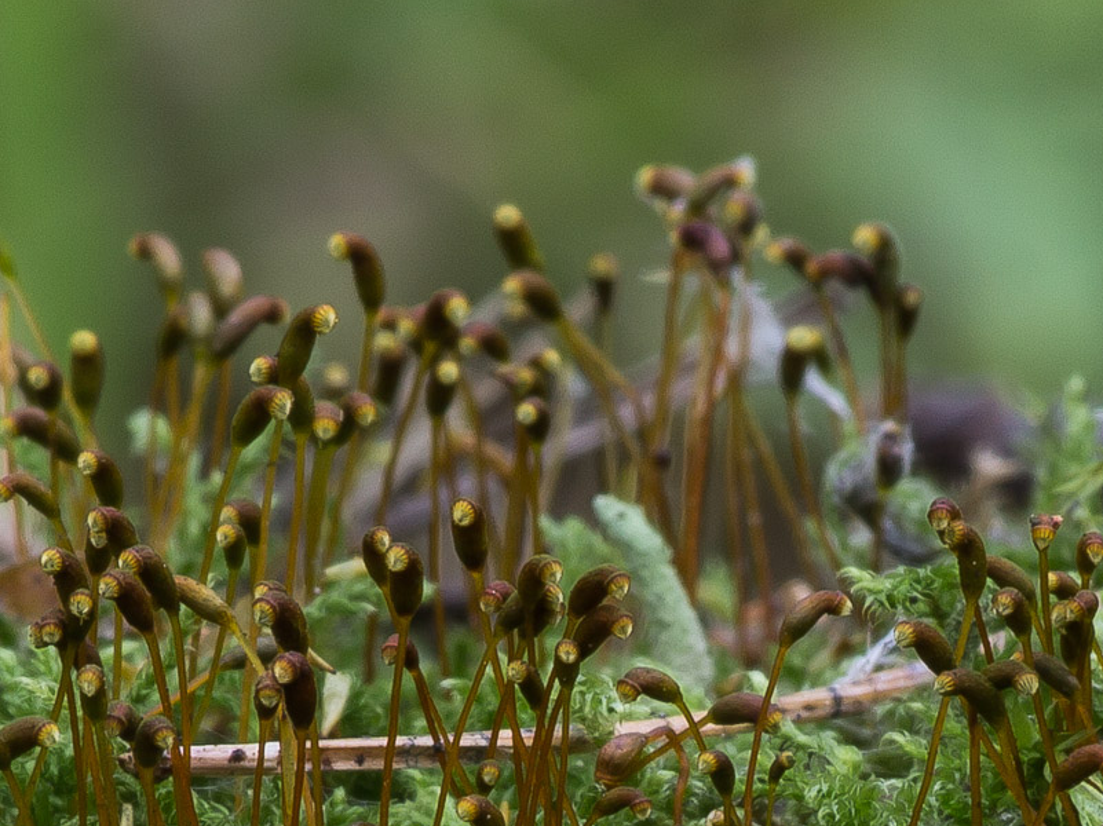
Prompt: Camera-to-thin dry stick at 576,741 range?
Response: 4.9 in

